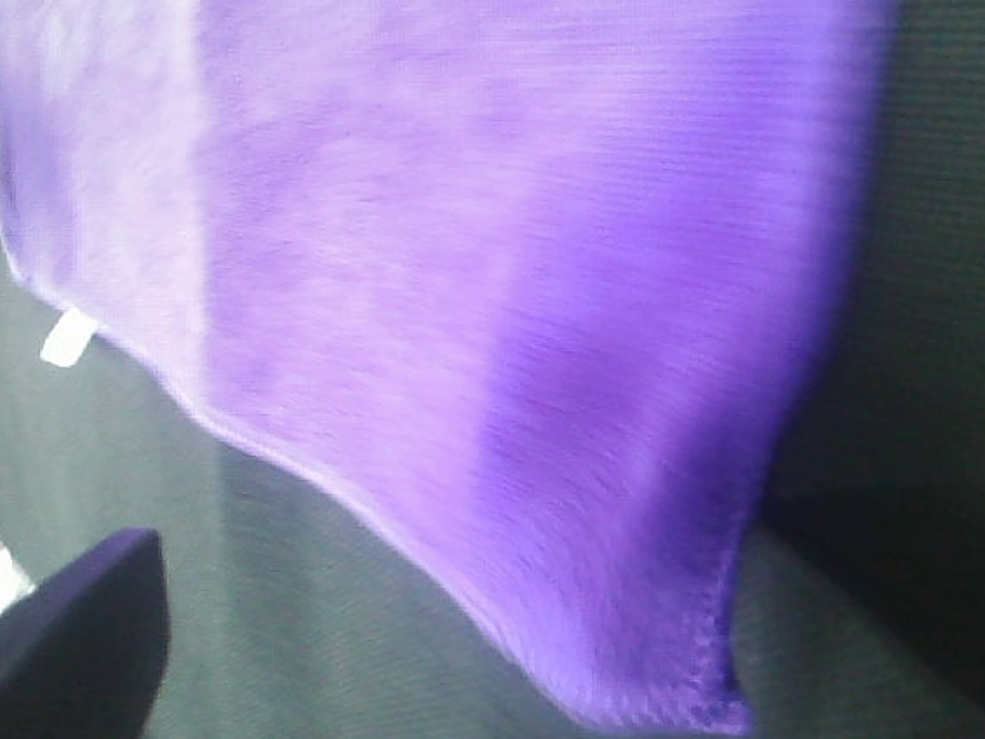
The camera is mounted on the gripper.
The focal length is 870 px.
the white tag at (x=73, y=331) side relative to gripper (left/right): left
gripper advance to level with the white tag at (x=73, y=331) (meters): 0.17
